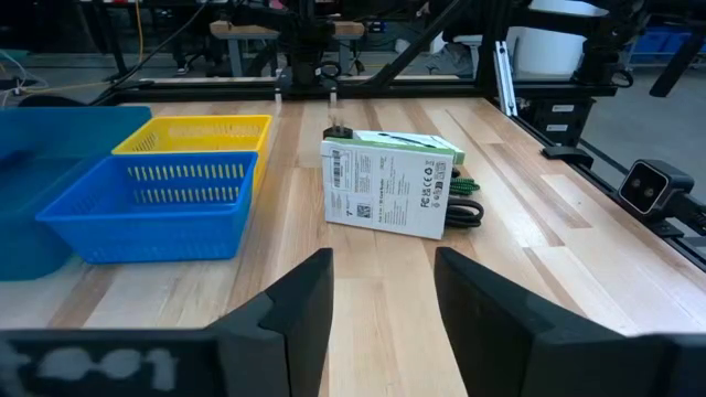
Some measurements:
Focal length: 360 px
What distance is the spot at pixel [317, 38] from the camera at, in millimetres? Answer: 642 mm.
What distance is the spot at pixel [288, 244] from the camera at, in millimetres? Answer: 337 mm.
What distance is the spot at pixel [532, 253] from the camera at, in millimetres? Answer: 328 mm.
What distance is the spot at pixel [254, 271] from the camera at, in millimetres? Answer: 305 mm.
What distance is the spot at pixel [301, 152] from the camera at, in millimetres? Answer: 506 mm.
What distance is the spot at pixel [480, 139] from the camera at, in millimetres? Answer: 552 mm.
